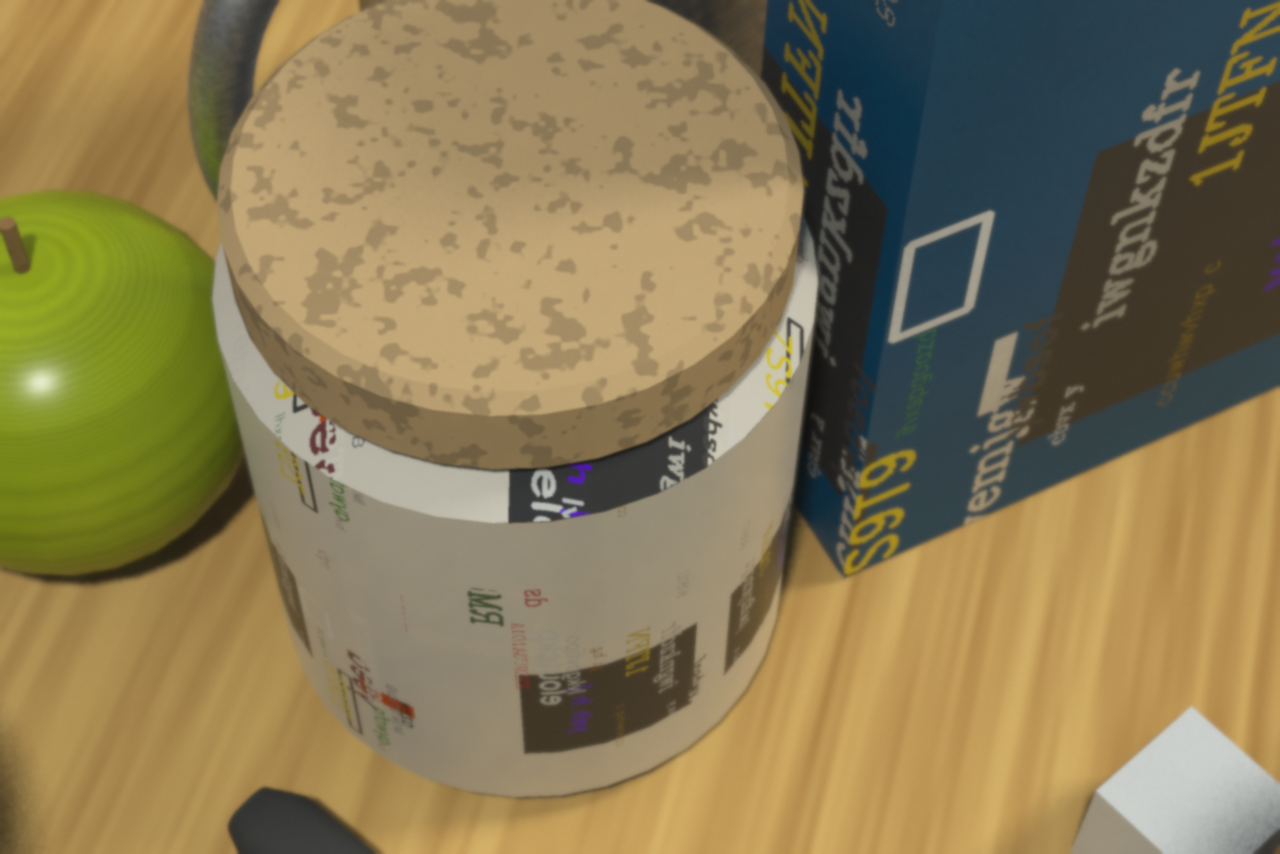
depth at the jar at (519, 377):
9.8 in
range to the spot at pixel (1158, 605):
13.9 in
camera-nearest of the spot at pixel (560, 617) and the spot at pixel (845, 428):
the spot at pixel (560, 617)
